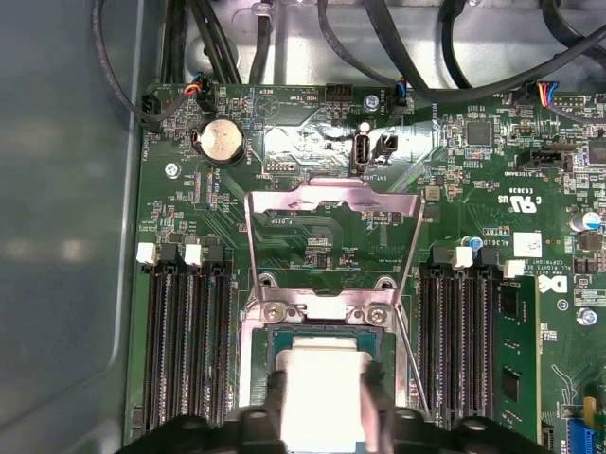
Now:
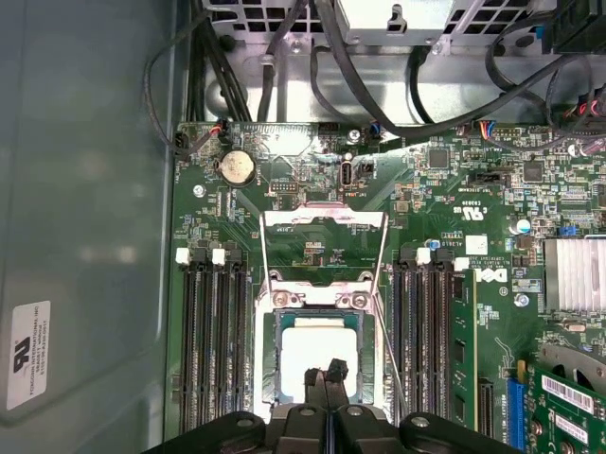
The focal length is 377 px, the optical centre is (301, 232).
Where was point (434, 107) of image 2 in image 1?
[471, 71]
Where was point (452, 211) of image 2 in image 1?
[496, 201]
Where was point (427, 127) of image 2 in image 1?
[467, 91]
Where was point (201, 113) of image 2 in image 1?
[179, 74]
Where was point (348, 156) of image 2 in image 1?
[365, 127]
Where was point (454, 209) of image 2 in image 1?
[500, 198]
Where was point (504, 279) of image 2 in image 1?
[563, 289]
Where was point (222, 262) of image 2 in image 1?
[197, 262]
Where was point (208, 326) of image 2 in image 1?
[180, 345]
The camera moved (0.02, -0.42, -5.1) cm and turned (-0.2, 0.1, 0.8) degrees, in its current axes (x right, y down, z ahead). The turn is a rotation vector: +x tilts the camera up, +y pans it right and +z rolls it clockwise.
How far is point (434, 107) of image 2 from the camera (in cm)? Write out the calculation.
In image 1: (471, 71)
Lens distortion: small
Without the rotation = (471, 71) rotated by (0.2, -0.1, -0.8) degrees = (468, 67)
Shift in y = 67 - 107 = -40 px
Pixels from centre = 67 - 232 = -165 px
Depth = (focal length · move down - pixels from centre · move ahead) / shift = (377 · (-0.42) - (-165) · (-5.1)) / (-40) = (-158.34 - 841.5) / (-40) = -999.84 / (-40) = 25.0 cm
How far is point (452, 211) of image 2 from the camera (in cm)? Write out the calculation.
In image 1: (496, 201)
Lens distortion: small
Without the rotation = (496, 201) rotated by (0.2, -0.1, -0.8) degrees = (495, 197)
Shift in x = 495 - 452 = 43 px
Pixels from centre = 495 - 301 = 194 px
Depth = (focal length · move right - pixels from centre · move ahead) / shift = (377 · 0.02 - 194 · (-5.1)) / 43 = (7.54 - (-989.4)) / 43 = 996.94 / 43 = 23.2 cm
